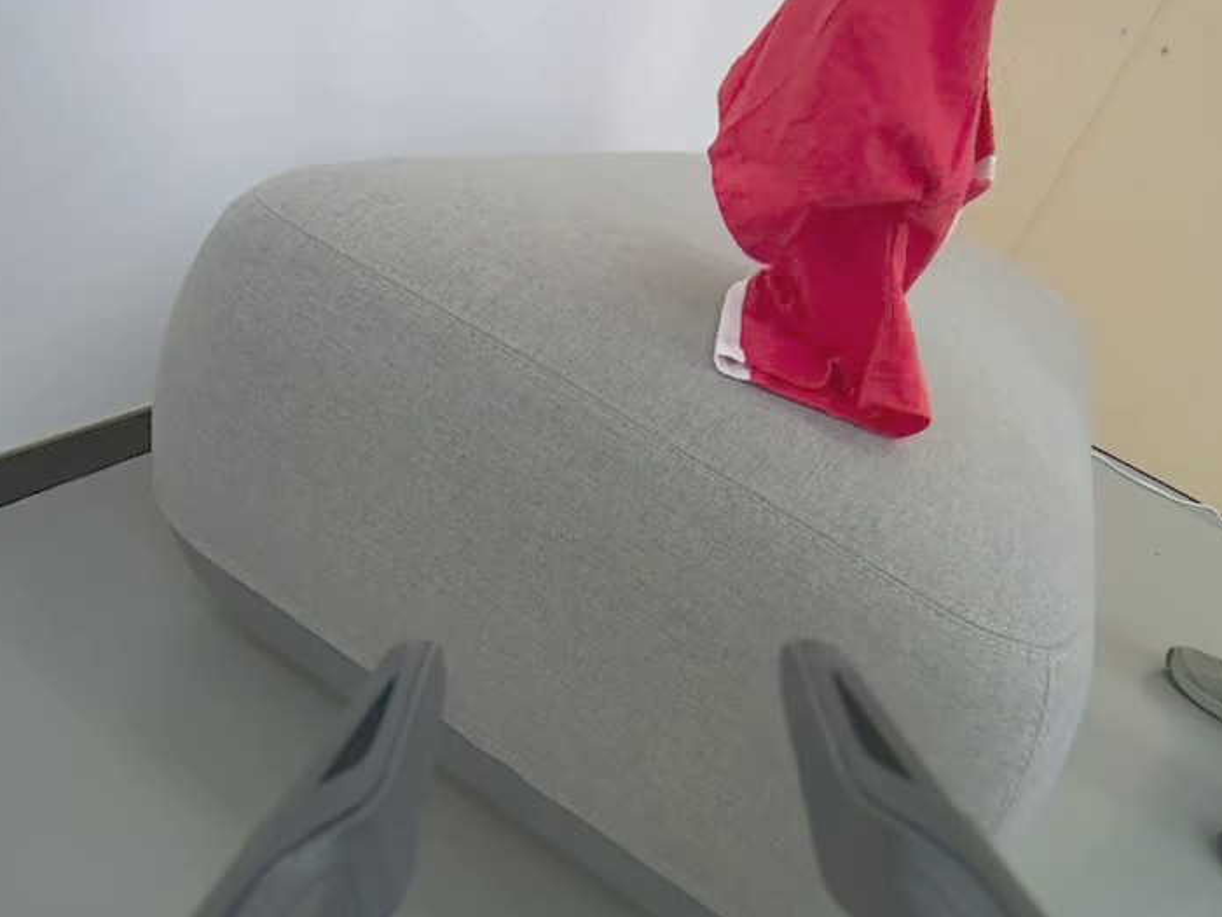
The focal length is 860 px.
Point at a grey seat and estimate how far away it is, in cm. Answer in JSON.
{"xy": [597, 432], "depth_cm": 40.0}
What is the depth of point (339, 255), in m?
0.433
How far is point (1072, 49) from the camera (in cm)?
147.1
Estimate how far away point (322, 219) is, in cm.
44.3
